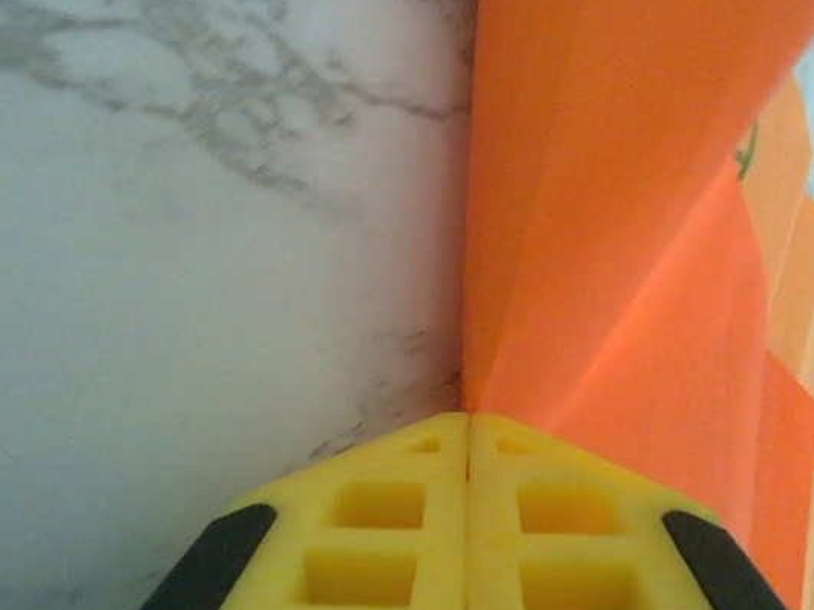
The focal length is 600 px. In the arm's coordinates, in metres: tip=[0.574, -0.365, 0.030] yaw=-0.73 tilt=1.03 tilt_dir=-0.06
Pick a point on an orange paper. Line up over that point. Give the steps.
Orange paper: pixel (635, 170)
Going straight down, the gripper lands at: (418, 435)
Gap right in the picture ≈ 0.024 m
Gap up in the picture ≈ 0.047 m
Picture right, in the arm's axes = (cos(yaw), sin(yaw)) = (cos(-0.73), sin(-0.73)) = (0.745, -0.667)
Picture up, in the arm's axes = (-sin(yaw), cos(yaw)) = (0.667, 0.745)
Move = gap right × picture right + gap up × picture up = 0.024 × (0.745, -0.667) + 0.047 × (0.667, 0.745) = (0.049, 0.019) m
Target = tip + move = (0.574, -0.365) + (0.049, 0.019) = (0.623, -0.346) m
Distance to move = √(0.049² + 0.019²) = 0.053 m
Lined up before moving (within 0.02 m)? 0.053 ≥ 0.02, so no
